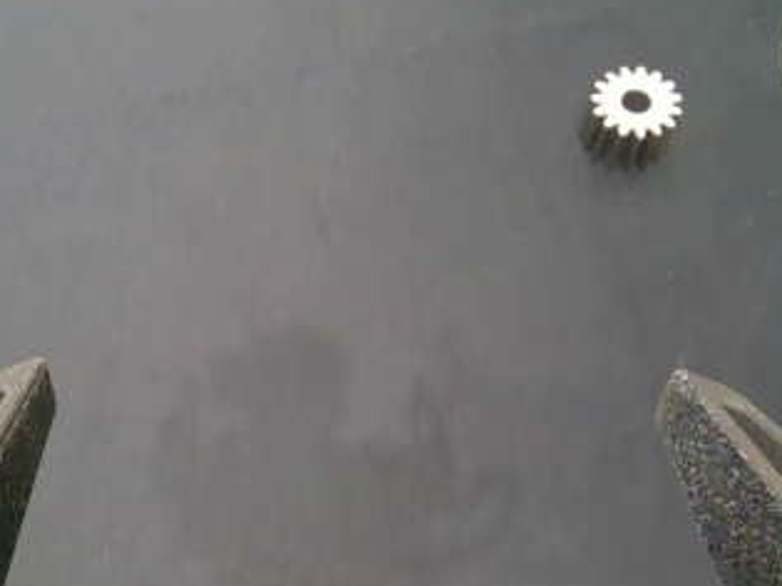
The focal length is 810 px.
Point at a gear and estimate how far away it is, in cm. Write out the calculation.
Pixel: (629, 120)
Edges: (592, 102), (671, 132)
Size in pixels = sqrt((671 - 592)^2 + (132 - 102)^2) = 85 px
Physical size: about 4.0 cm
Depth = focal length * physical size / size in pixels = 810 * 4.0 / 85 = 38.1 cm
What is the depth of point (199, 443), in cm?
37.3
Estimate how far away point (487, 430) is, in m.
0.37
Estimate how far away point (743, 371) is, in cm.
36.7
